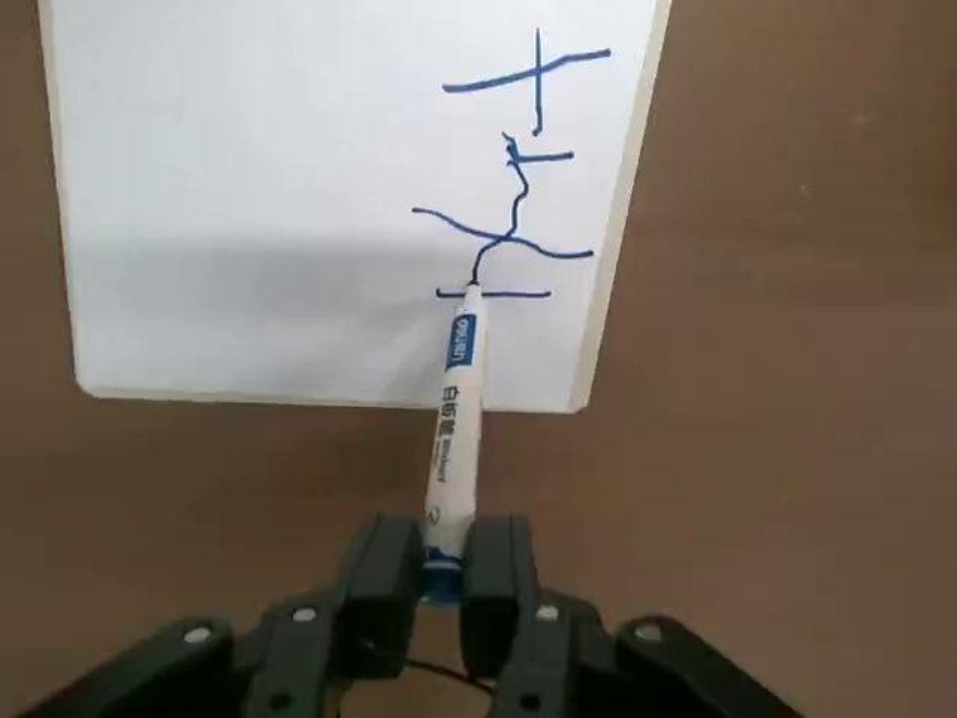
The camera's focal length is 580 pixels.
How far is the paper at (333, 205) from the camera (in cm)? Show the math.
Physical size ≈ 22.2 cm
Endpoints: (62, 205), (627, 205)
Size in the image = 627 − 62 = 565 px
Distance = focal length × physical size / size in the image = 580 × 22.2 / 565 = 22.8 cm
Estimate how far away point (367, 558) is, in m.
0.12
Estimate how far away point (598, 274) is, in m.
0.26
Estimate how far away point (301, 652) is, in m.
0.09
